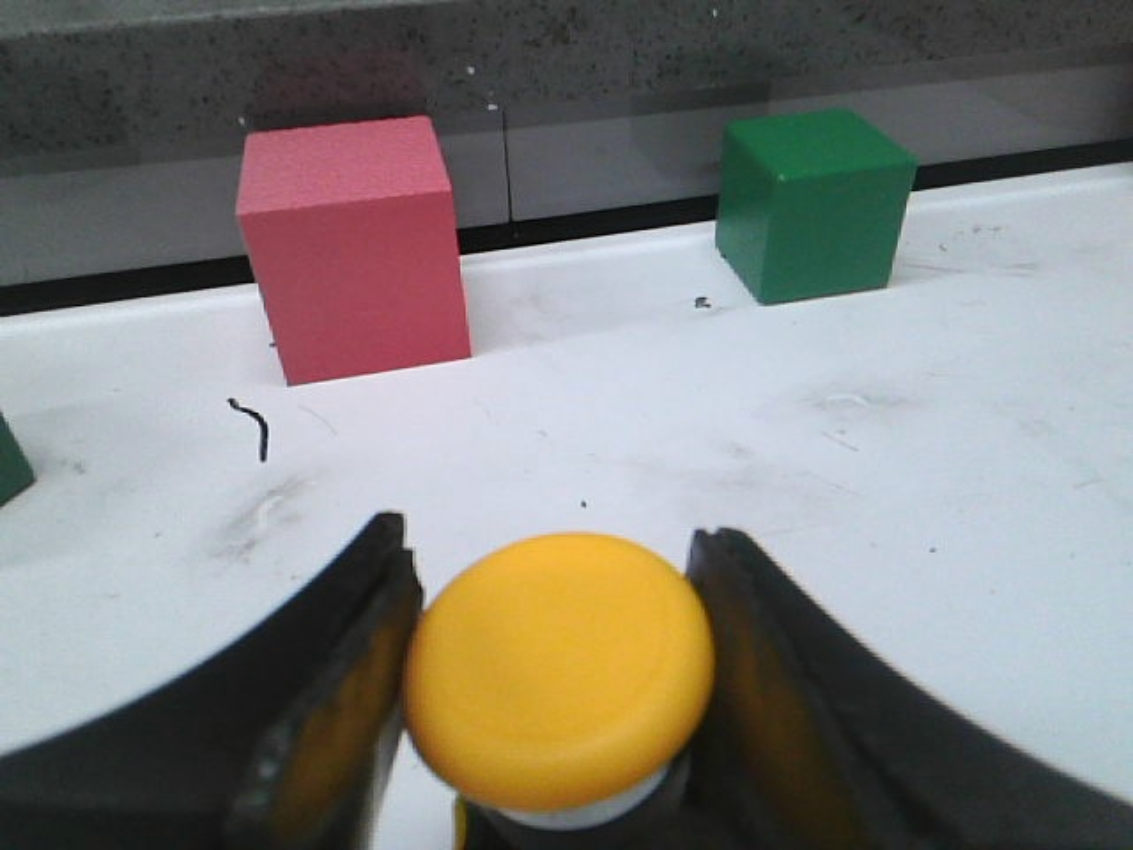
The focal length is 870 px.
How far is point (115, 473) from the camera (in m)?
0.245
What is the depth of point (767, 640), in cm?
8.9
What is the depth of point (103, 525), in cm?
23.0
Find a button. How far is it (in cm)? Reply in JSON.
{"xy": [558, 670], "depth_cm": 9.7}
